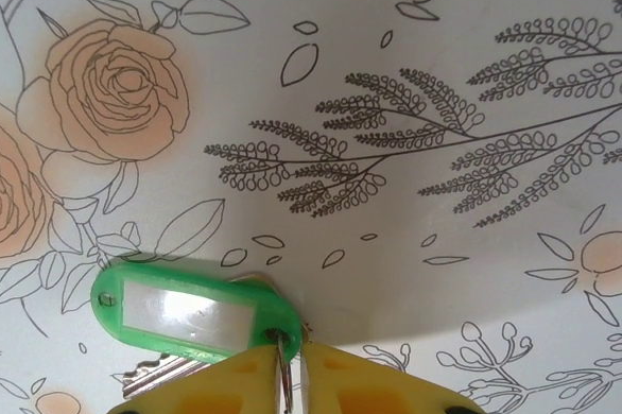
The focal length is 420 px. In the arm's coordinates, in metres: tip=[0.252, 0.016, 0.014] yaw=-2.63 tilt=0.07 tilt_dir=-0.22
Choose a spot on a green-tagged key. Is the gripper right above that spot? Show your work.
Green-tagged key: at (191, 316)
Where the gripper would land: (291, 342)
Error right in the image ≈ -0.023 m
Error up in the image ≈ 0.008 m
Image right, in the arm's axes = (cos(yaw), sin(yaw)) = (cos(-2.63), sin(-2.63)) = (-0.872, -0.490)
Image up, in the arm's axes = (-sin(yaw), cos(yaw)) = (0.490, -0.872)
Move = error right × image right + error up × image up = -0.023 × (-0.872, -0.490) + 0.008 × (0.490, -0.872) = (0.024, 0.004) m
New position = tip + move = (0.252, 0.016) + (0.024, 0.004) = (0.276, 0.020) m
Length of the move = √(0.024² + 0.004²) = 0.024 m
Lined up (within 0.02 m)? 0.024 ≥ 0.02, so no
